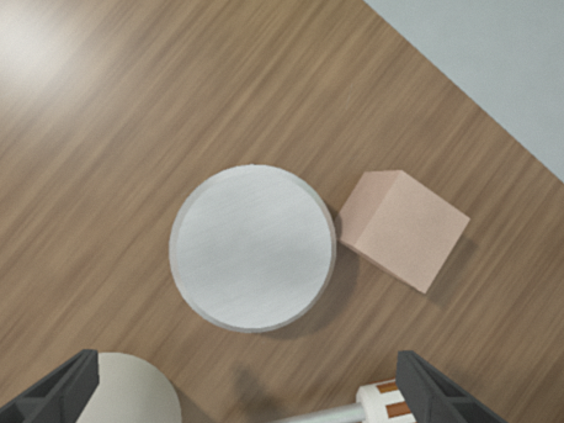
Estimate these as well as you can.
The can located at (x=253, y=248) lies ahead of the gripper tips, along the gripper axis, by 5.5 centimetres.
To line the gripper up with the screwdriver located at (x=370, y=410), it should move 6.6 centimetres right and 7.3 centimetres down.
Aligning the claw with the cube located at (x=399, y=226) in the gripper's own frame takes 7.3 centimetres right and 3.5 centimetres up.
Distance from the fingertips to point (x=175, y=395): 10.8 centimetres.
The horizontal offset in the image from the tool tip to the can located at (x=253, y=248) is 0.1 centimetres right.
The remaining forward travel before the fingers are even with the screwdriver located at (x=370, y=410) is 6.1 centimetres.
